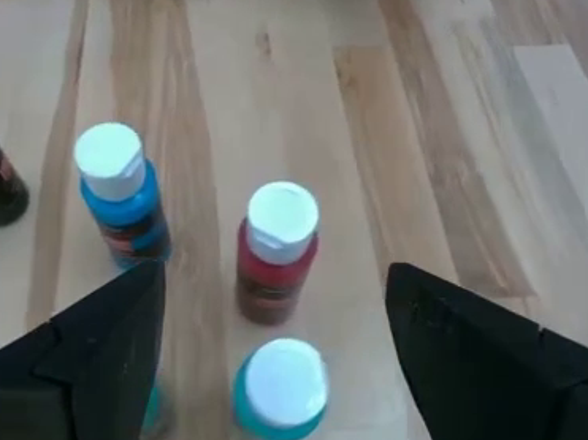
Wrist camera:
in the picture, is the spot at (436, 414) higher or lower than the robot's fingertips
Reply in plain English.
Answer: In the picture, the spot at (436, 414) appears lower than the robot's fingertips.
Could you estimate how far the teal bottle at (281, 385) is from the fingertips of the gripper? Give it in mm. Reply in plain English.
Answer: approx 70 millimeters
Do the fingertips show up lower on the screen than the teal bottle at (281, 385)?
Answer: no
